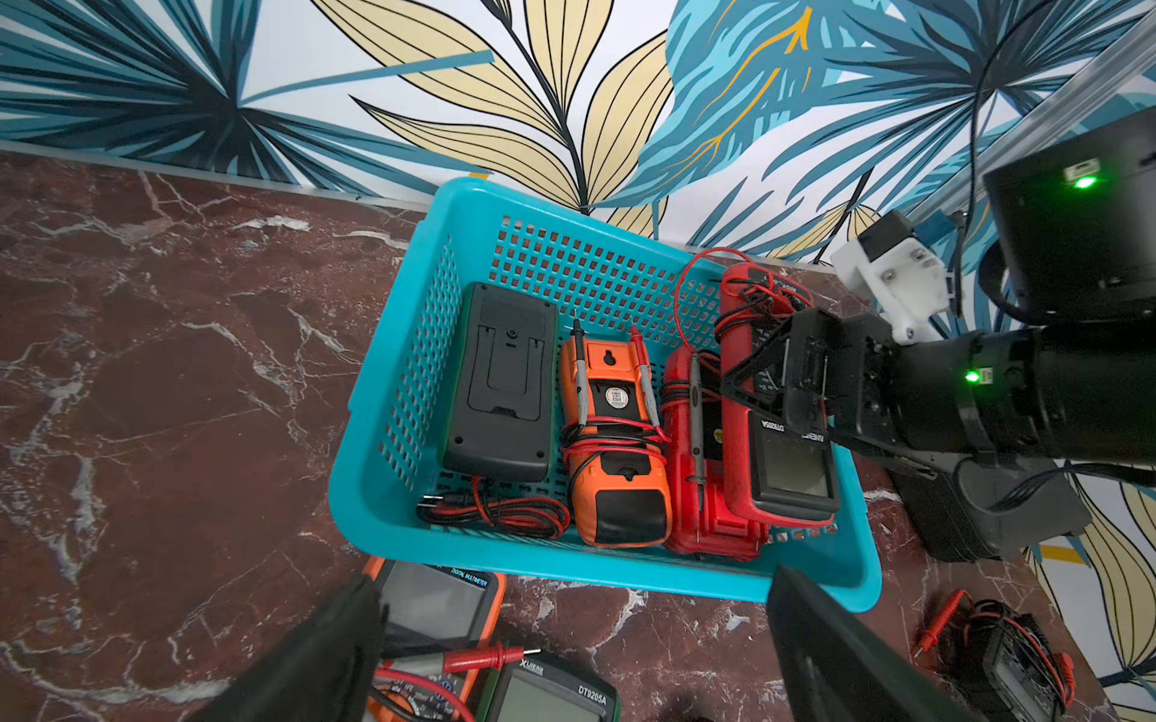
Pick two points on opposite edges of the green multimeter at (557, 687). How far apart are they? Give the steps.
Physical size ~ 8.3 cm
Opposite edges: (484, 687), (613, 687)
Size in the image = 613 - 484 = 129 px
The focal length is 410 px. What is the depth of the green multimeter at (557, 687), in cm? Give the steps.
Depth = focal length * physical size / size in the image = 410 * 8.3 / 129 = 26.4 cm
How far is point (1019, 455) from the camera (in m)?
0.18
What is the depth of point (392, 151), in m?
0.41
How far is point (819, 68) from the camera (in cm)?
42.6
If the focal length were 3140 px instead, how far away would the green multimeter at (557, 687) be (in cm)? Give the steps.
Depth = focal length * physical size / size in the image = 3140 * 8.3 / 129 = 202.0 cm
